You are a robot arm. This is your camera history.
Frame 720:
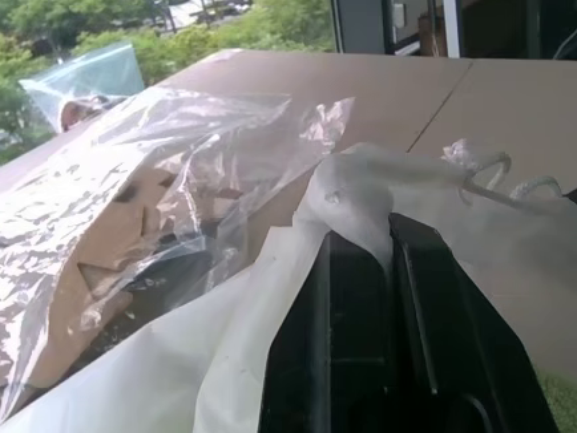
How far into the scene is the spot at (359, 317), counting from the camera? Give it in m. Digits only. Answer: 0.067
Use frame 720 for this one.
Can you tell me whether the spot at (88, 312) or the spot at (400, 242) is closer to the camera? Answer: spot at (400, 242)
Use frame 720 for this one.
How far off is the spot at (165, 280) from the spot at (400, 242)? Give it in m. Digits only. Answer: 0.290
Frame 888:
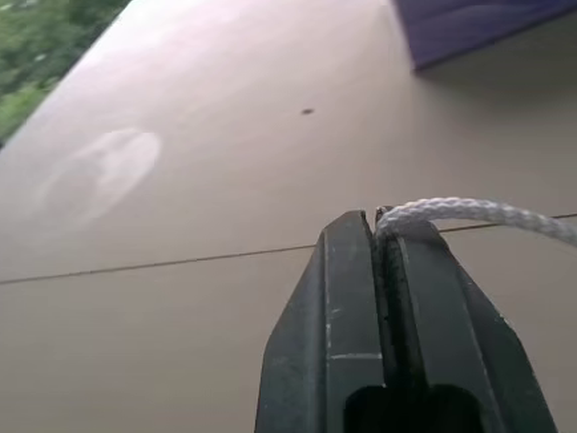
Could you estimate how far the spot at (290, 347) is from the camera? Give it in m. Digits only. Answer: 0.068
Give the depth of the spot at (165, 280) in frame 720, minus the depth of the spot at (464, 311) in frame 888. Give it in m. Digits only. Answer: 0.284
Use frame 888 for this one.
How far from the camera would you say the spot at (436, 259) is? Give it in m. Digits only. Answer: 0.075
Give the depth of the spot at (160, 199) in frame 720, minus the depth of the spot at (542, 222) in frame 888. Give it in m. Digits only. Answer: 0.323
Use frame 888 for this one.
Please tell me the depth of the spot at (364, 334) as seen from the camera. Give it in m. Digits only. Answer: 0.064
